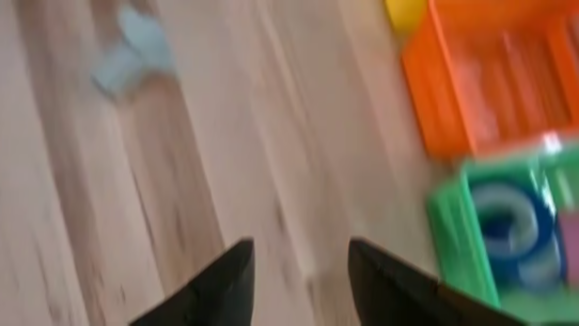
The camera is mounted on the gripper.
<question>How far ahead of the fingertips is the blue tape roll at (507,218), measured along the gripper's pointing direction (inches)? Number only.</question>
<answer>4.6</answer>
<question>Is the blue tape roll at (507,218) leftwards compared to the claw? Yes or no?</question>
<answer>no</answer>
